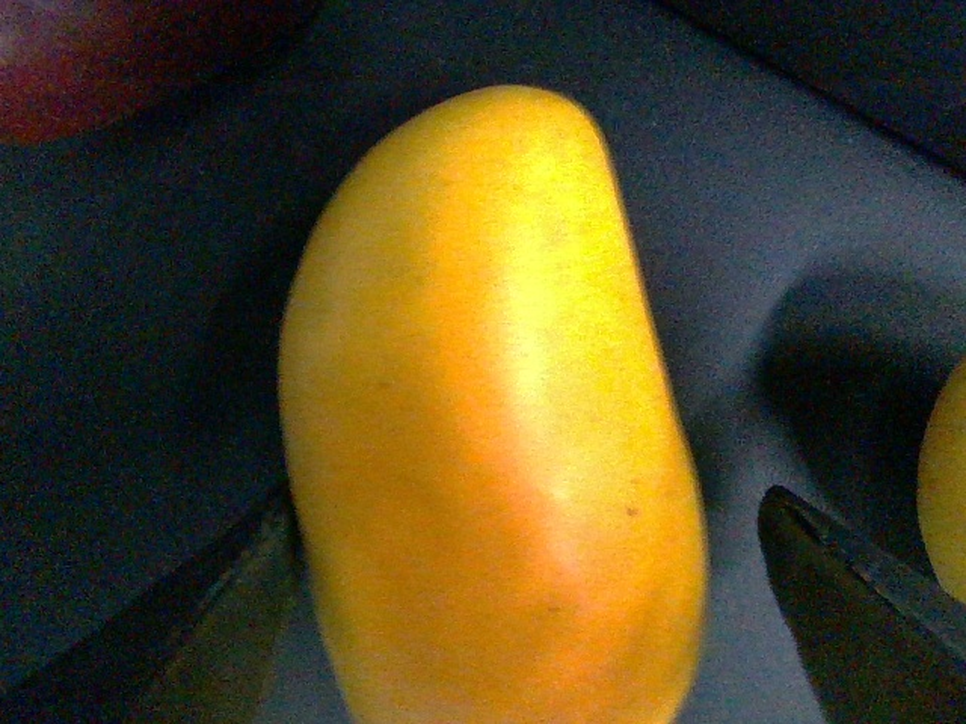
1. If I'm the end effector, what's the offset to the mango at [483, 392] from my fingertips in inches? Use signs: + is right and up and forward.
[-0.3, 1.3, -0.7]
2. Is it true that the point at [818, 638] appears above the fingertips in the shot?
no
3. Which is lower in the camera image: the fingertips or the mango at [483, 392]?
the fingertips
